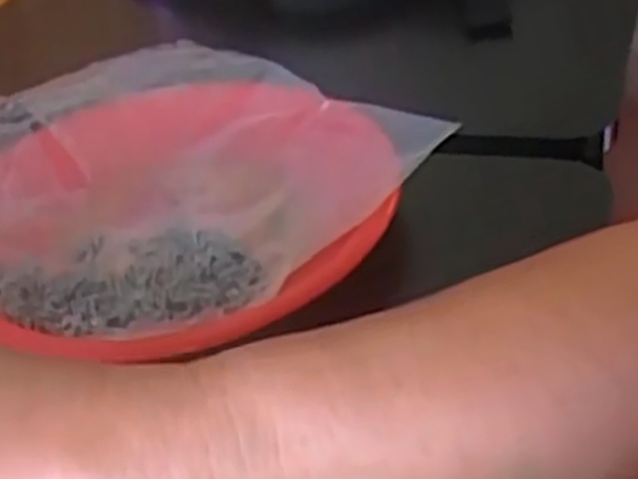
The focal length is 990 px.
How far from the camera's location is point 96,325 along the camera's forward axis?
448 millimetres

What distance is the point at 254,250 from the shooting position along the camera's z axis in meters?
0.488

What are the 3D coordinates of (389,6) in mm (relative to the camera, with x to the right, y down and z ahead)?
(53, -174, 737)

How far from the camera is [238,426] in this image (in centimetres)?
27.6

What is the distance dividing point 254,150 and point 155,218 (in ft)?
0.252

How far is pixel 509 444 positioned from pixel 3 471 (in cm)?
15.2

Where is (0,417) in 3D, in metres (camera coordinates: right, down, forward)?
(-0.080, 0.044, 0.247)

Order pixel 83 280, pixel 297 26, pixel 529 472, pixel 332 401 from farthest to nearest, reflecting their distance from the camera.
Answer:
pixel 297 26, pixel 83 280, pixel 529 472, pixel 332 401

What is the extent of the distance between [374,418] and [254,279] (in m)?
0.186

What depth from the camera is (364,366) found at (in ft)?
0.966

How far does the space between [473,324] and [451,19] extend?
51.9cm

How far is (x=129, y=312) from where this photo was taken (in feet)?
1.488

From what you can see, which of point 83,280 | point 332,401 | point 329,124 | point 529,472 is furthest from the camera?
point 329,124

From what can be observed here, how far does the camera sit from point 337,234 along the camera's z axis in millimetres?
473

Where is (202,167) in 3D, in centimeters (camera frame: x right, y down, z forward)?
(-6.5, -4.0, 54.5)

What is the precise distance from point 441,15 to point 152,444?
588 millimetres

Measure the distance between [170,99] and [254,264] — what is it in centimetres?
15.0

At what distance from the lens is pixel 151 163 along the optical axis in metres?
0.539

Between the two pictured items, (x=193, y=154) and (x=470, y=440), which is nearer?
(x=470, y=440)

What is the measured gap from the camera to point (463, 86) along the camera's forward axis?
2.818 feet

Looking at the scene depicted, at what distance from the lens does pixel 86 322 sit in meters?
0.449

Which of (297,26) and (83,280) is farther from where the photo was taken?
(297,26)

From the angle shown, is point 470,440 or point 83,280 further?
point 83,280
